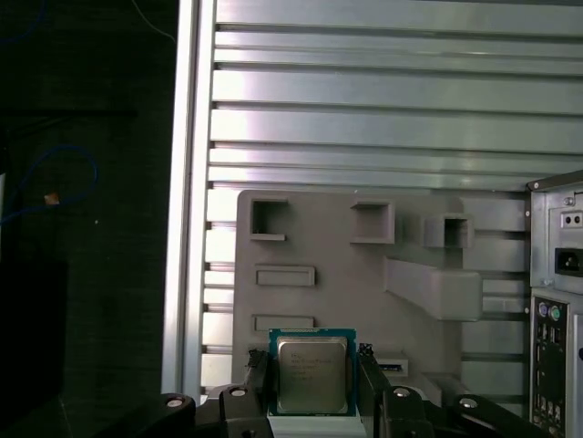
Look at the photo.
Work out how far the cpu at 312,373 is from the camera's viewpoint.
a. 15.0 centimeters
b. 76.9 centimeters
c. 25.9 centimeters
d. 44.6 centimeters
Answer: a. 15.0 centimeters
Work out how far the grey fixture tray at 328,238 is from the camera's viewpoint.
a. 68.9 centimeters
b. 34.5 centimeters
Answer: b. 34.5 centimeters
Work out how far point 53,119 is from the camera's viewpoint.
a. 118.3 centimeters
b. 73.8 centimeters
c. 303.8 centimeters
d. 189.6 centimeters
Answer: a. 118.3 centimeters
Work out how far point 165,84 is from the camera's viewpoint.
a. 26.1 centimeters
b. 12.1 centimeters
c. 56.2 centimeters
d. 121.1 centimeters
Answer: d. 121.1 centimeters
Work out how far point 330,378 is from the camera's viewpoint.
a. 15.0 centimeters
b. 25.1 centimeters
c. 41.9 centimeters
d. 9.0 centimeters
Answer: a. 15.0 centimeters
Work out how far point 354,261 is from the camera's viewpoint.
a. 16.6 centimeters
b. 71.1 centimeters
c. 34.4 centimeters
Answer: c. 34.4 centimeters
